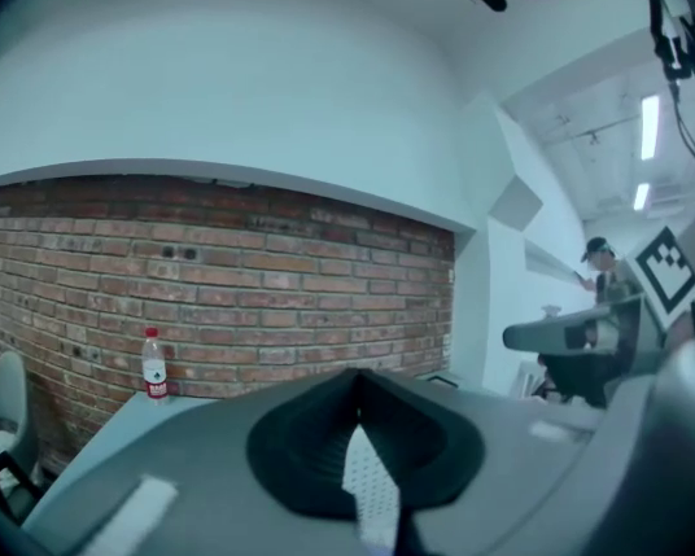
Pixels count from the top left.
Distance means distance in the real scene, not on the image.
Straight-line distance, the point at [197, 227] to the point at [248, 249]: 172 millimeters.
Straight-line distance, the point at [249, 227] to the point at [280, 191]: 158 millimeters.
Straight-line distance, the point at [457, 147] to the point at [460, 357]: 1017 millimeters.
The point at [460, 357] lies at roughly 808 millimeters from the camera.
The point at [249, 227] has a depth from the camera of 559 millimeters.
The point at [457, 140] is at a depth of 772 millimeters.
The distance from the camera to the point at [197, 227] comes out to 498 millimeters.
